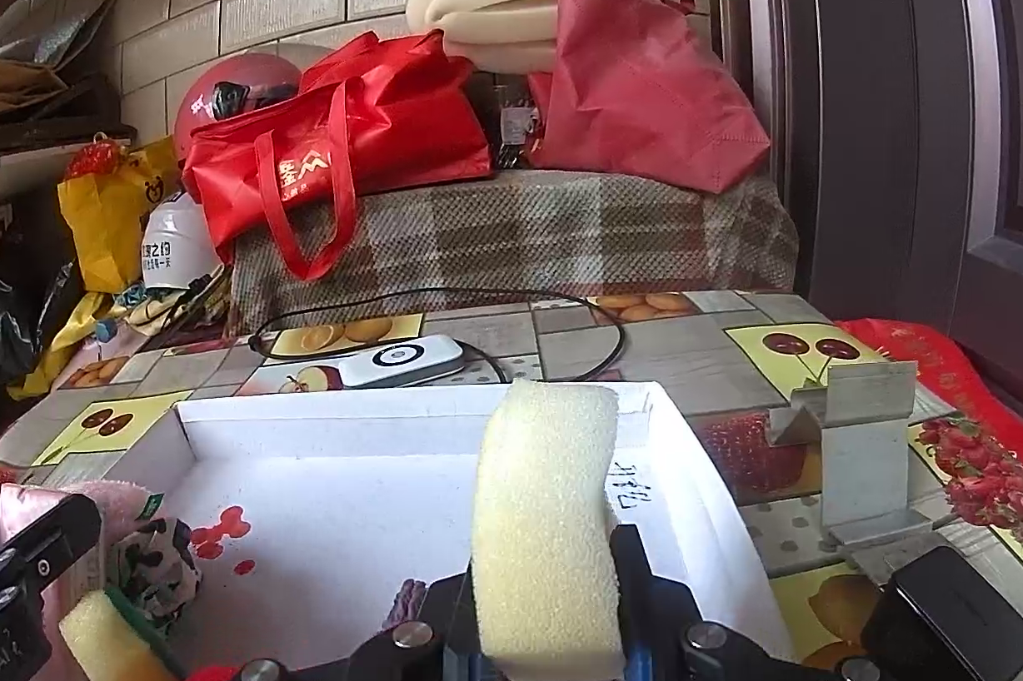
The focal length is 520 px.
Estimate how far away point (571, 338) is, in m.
0.429
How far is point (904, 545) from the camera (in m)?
0.188
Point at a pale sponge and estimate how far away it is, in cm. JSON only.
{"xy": [542, 564], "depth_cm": 8.5}
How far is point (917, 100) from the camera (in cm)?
48.6
